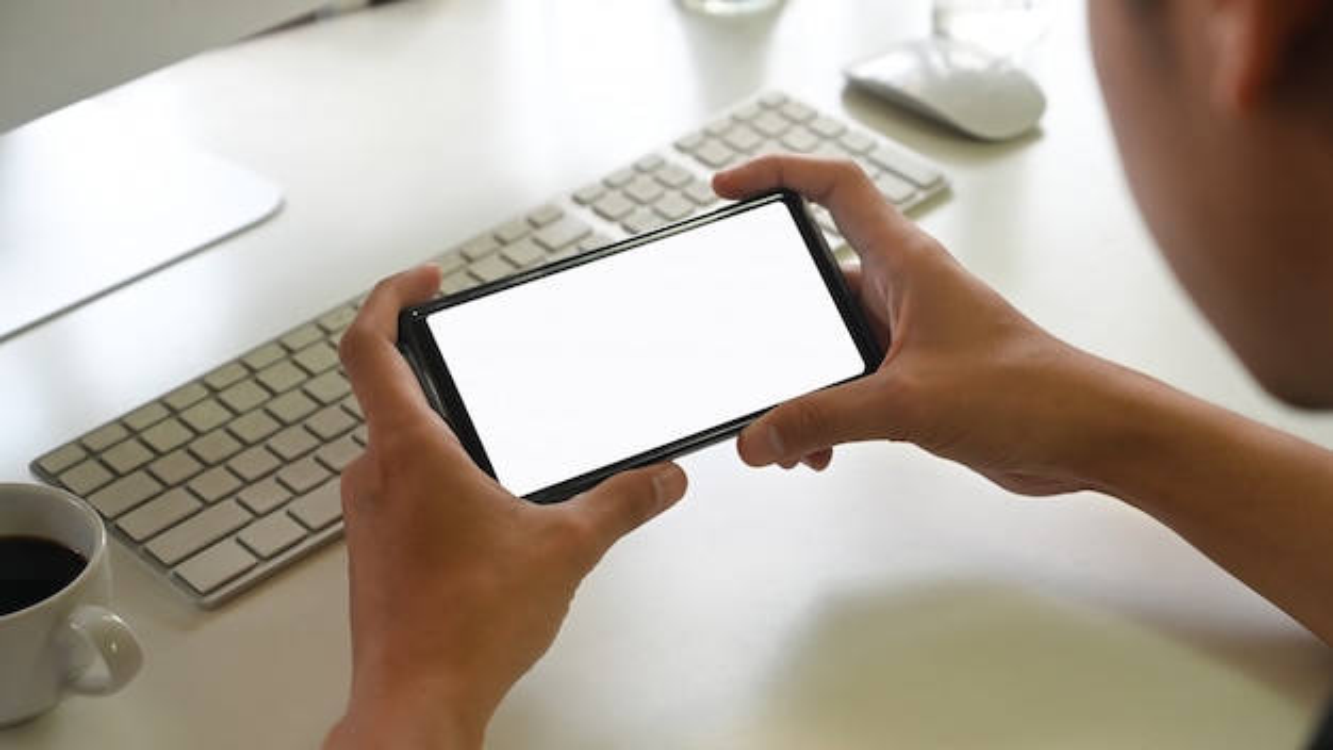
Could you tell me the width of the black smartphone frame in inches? 3.1
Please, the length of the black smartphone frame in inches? 6.2
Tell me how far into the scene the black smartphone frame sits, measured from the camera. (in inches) 36.5
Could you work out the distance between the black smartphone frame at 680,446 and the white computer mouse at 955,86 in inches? 14.7
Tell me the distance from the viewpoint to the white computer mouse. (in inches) 48.6
